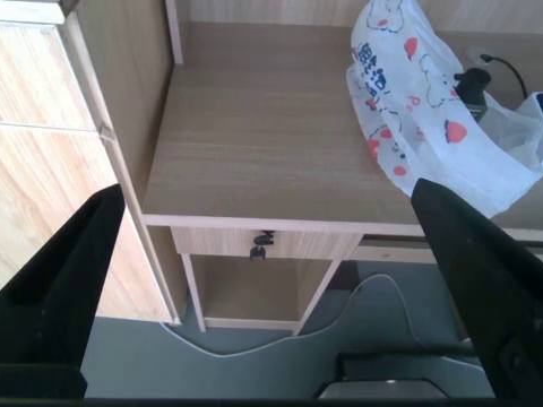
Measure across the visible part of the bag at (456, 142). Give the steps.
Real size ≈ 32.8 cm
Edge pixels: (352, 41), (515, 199)
Apparent size = √((515 - 352)² + (199 - 41)²) = 227 px
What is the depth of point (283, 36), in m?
0.741
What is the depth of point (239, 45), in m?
0.722
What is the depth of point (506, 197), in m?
0.462
